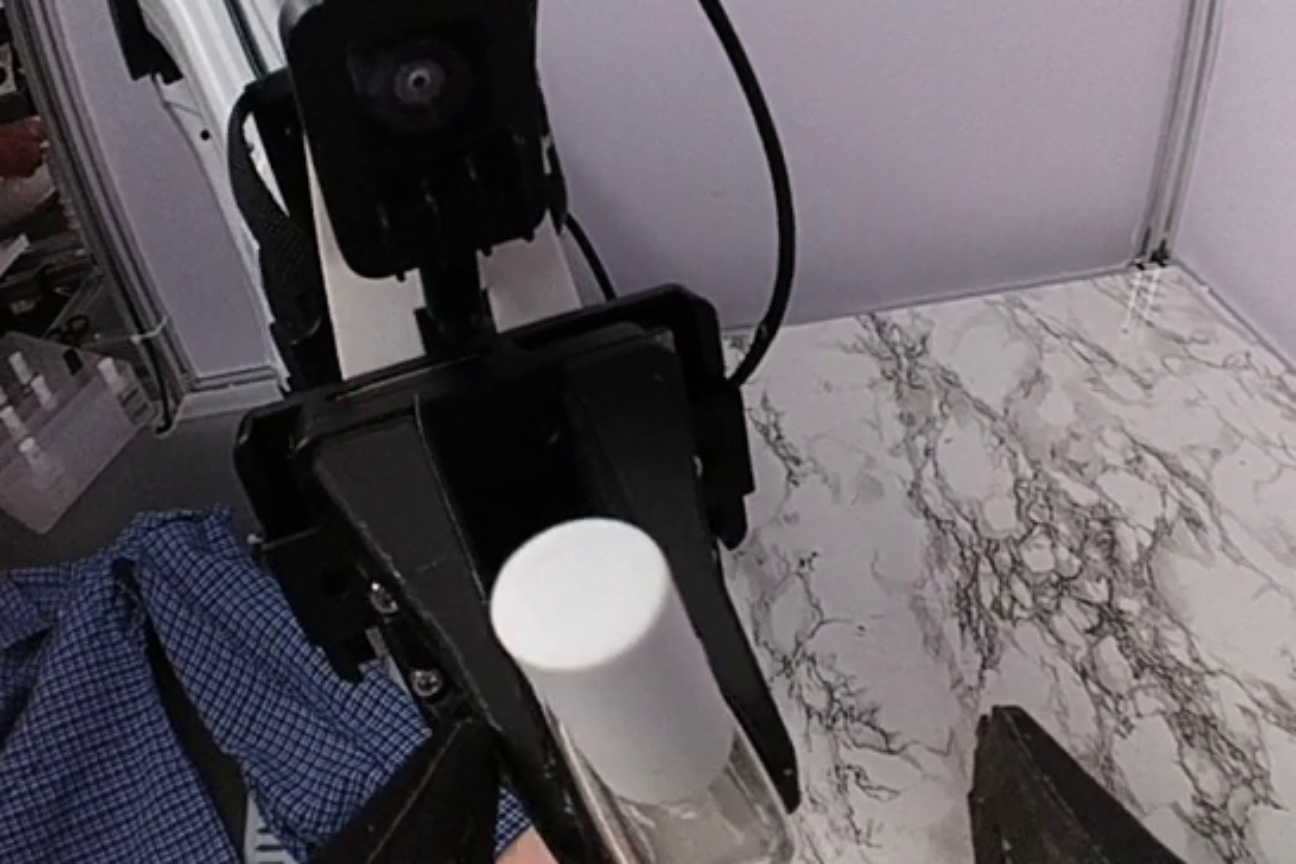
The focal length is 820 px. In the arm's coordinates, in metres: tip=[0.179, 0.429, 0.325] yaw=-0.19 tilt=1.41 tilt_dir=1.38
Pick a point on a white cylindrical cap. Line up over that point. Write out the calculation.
White cylindrical cap: at (589, 615)
Where the gripper would land: (734, 760)
Gap right in the image ≈ -0.011 m
Gap up in the image ≈ -0.008 m, after correcting for the viewing angle (in raw pixels, the point is above the landing spot)
Image right, in the arm's axes = (cos(yaw), sin(yaw)) = (cos(-0.19), sin(-0.19)) = (0.982, -0.189)
Image up, in the arm's axes = (-sin(yaw), cos(yaw)) = (0.189, 0.982)
Move = gap right * image right + gap up * image up = -0.011 * (0.982, -0.189) + (-0.008) * (0.189, 0.982) = (-0.012, -0.006) m
Target = tip + move = (0.179, 0.429) + (-0.012, -0.006) = (0.167, 0.423) m
Distance to move = sqrt((-0.012)^2 + (-0.006)^2) = 0.013 m
Lined up already (within 0.02 m)? 0.013 < 0.02, so yes
